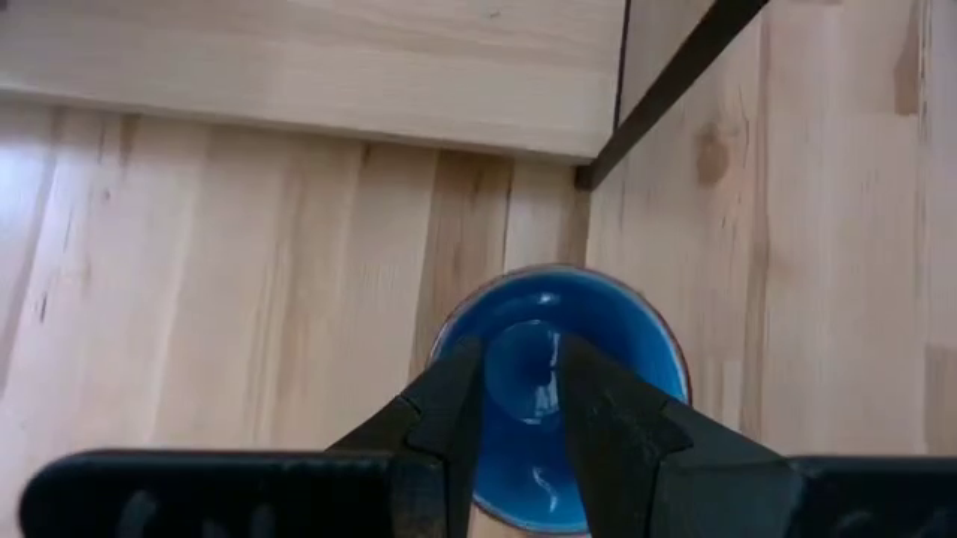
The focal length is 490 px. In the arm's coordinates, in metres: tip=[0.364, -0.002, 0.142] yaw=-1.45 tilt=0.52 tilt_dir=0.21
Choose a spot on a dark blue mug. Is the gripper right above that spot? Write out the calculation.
Dark blue mug: at (549, 301)
Where the gripper would land: (520, 356)
Offset right in the picture ≈ 0.010 m
Offset up in the picture ≈ 0.020 m
Picture right, in the arm's axes = (cos(yaw), sin(yaw)) = (cos(-1.45), sin(-1.45)) = (0.121, -0.993)
Picture up, in the arm's axes = (-sin(yaw), cos(yaw)) = (0.993, 0.121)
Move = offset right × picture right + offset up × picture up = 0.010 × (0.121, -0.993) + 0.020 × (0.993, 0.121) = (0.021, -0.008) m
New position = tip + move = (0.364, -0.002) + (0.021, -0.008) = (0.385, -0.010) m
Distance to move = √(0.021² + (-0.008)²) = 0.022 m
Lined up (within 0.02 m)? 0.022 ≥ 0.02, so no
